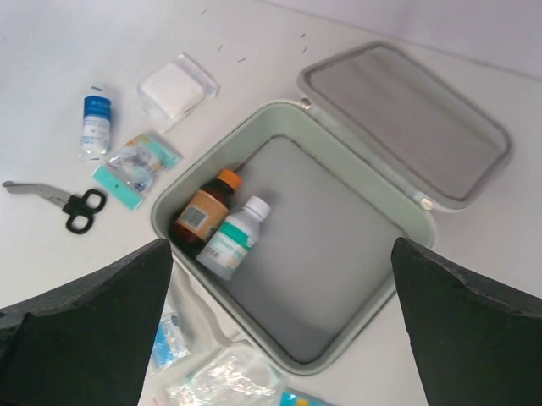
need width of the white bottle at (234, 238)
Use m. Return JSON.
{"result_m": 0.041}
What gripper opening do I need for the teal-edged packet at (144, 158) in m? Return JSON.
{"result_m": 0.063}
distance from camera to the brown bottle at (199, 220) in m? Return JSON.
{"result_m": 0.417}
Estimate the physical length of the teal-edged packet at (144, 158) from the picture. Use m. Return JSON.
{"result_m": 0.096}
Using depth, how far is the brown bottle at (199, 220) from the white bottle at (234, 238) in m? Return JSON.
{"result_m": 0.047}
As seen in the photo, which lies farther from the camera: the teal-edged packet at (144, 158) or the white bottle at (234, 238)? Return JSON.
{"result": "teal-edged packet"}
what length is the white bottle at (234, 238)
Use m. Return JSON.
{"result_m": 0.099}
